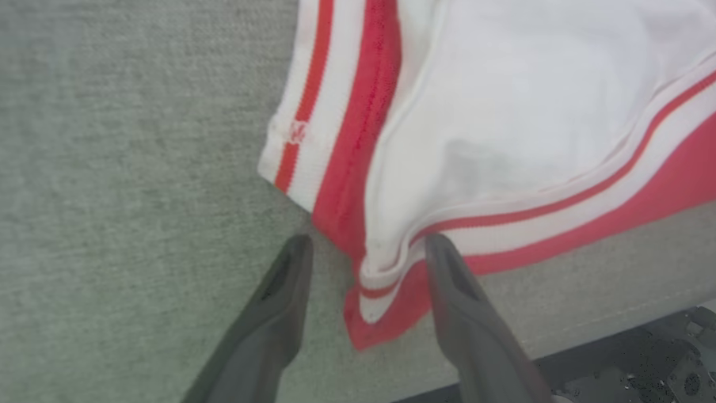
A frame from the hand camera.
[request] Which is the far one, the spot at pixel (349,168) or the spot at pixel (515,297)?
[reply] spot at pixel (515,297)
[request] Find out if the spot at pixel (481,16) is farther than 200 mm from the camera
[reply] no
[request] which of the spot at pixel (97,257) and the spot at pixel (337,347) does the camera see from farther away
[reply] spot at pixel (337,347)
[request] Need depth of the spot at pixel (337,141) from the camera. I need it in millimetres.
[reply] 103
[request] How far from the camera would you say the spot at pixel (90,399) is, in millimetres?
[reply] 98
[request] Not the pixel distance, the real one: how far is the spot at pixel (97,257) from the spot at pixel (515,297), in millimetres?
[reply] 123
